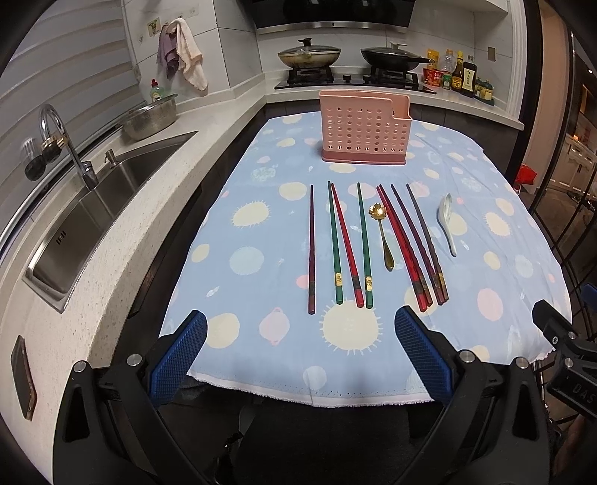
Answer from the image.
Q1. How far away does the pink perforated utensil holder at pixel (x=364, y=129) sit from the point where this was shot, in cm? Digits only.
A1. 39.3

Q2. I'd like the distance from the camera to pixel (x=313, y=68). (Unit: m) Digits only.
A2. 0.892

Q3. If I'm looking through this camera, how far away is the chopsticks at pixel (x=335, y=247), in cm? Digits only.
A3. 30.4

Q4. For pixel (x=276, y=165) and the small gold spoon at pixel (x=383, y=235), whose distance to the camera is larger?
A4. pixel (x=276, y=165)

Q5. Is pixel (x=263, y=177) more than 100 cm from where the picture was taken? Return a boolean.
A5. False

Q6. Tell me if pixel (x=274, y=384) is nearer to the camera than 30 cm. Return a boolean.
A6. True

